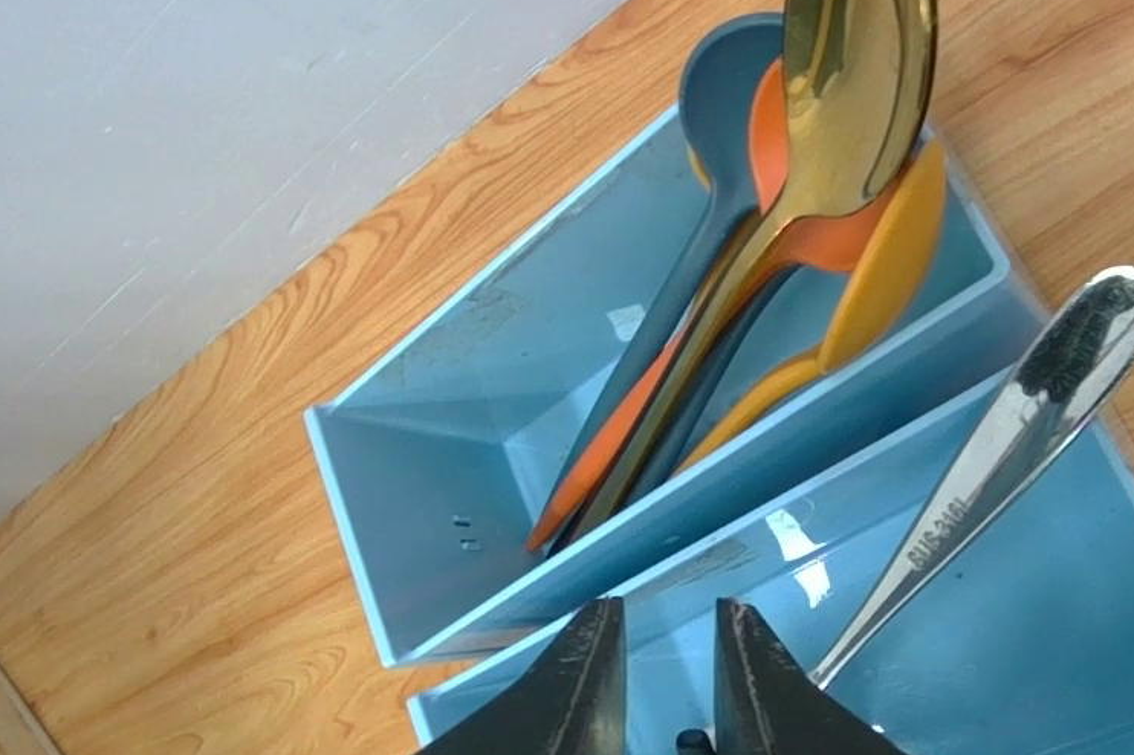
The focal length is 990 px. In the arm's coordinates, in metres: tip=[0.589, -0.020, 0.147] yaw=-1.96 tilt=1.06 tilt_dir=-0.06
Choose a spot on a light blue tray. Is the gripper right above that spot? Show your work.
Light blue tray: at (494, 401)
Going straight down, the gripper lands at: (904, 614)
Offset right in the picture ≈ -0.113 m
Offset up in the picture ≈ 0.063 m
Picture right, in the arm's axes = (cos(yaw), sin(yaw)) = (cos(-1.96), sin(-1.96)) = (-0.379, -0.925)
Picture up, in the arm's axes = (-sin(yaw), cos(yaw)) = (0.925, -0.379)
Move = offset right × picture right + offset up × picture up = -0.113 × (-0.379, -0.925) + 0.063 × (0.925, -0.379) = (0.101, 0.081) m
Target = tip + move = (0.589, -0.020) + (0.101, 0.081) = (0.690, 0.061) m
Distance to move = √(0.101² + 0.081²) = 0.129 m
Lined up (within 0.02 m)? 0.129 ≥ 0.02, so no
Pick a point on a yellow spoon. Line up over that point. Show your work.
Yellow spoon: at (890, 252)
Going straight down, the gripper lands at: (904, 614)
Offset right in the picture ≈ 0.028 m
Offset up in the picture ≈ 0.060 m
Picture right, in the arm's axes = (cos(yaw), sin(yaw)) = (cos(-1.96), sin(-1.96)) = (-0.379, -0.925)
Picture up, in the arm's axes = (-sin(yaw), cos(yaw)) = (0.925, -0.379)
Move = offset right × picture right + offset up × picture up = 0.028 × (-0.379, -0.925) + 0.060 × (0.925, -0.379) = (0.045, -0.049) m
Target = tip + move = (0.589, -0.020) + (0.045, -0.049) = (0.634, -0.069) m
Distance to move = √(0.045² + (-0.049)²) = 0.067 m
Lined up to begin with (within 0.02 m)? 0.067 ≥ 0.02, so no
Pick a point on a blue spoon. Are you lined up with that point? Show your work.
Blue spoon: at (723, 80)
Going straight down, the gripper lands at: (904, 614)
Offset right in the picture ≈ -0.006 m
Offset up in the picture ≈ 0.104 m
Picture right, in the arm's axes = (cos(yaw), sin(yaw)) = (cos(-1.96), sin(-1.96)) = (-0.379, -0.925)
Picture up, in the arm's axes = (-sin(yaw), cos(yaw)) = (0.925, -0.379)
Move = offset right × picture right + offset up × picture up = -0.006 × (-0.379, -0.925) + 0.104 × (0.925, -0.379) = (0.098, -0.034) m
Target = tip + move = (0.589, -0.020) + (0.098, -0.034) = (0.687, -0.054) m
Distance to move = √(0.098² + (-0.034)²) = 0.104 m
Lined up (within 0.02 m)? 0.104 ≥ 0.02, so no
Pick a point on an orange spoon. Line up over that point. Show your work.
Orange spoon: at (775, 161)
Going straight down, the gripper lands at: (904, 614)
Offset right in the picture ≈ 0.002 m
Offset up in the picture ≈ 0.087 m
Picture right, in the arm's axes = (cos(yaw), sin(yaw)) = (cos(-1.96), sin(-1.96)) = (-0.379, -0.925)
Picture up, in the arm's axes = (-sin(yaw), cos(yaw)) = (0.925, -0.379)
Move = offset right × picture right + offset up × picture up = 0.002 × (-0.379, -0.925) + 0.087 × (0.925, -0.379) = (0.080, -0.035) m
Target = tip + move = (0.589, -0.020) + (0.080, -0.035) = (0.669, -0.055) m
Distance to move = √(0.080² + (-0.035)²) = 0.087 m
Lined up to begin with (within 0.02 m)? 0.087 ≥ 0.02, so no
